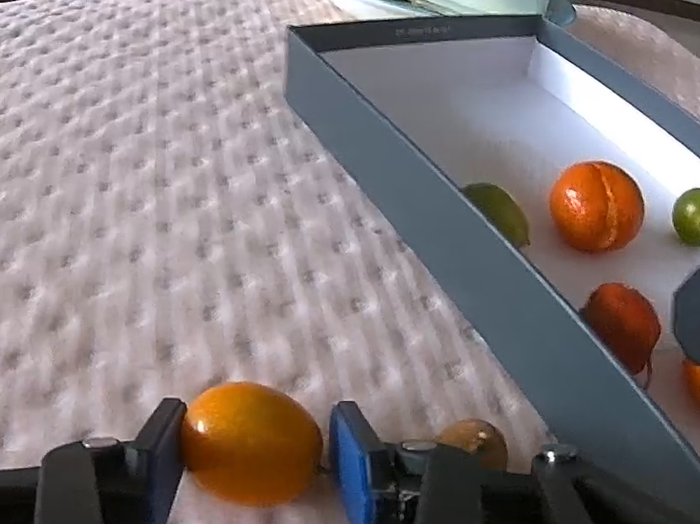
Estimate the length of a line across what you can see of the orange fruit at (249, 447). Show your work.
True size ≈ 2.8 cm
Opposite edges: (236, 502), (265, 386)
Size in pixels = √((265 - 236)² + (502 - 386)²) = 120 px
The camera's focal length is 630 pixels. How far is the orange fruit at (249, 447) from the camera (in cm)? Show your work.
Distance from the camera = focal length · true size / size in pixels = 630 · 2.8 / 120 = 14.7 cm
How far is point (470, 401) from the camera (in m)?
0.18
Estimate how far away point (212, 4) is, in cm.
41.7
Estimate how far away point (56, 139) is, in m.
0.28
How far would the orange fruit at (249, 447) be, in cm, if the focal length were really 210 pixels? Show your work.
Distance from the camera = focal length · true size / size in pixels = 210 · 2.8 / 120 = 4.9 cm
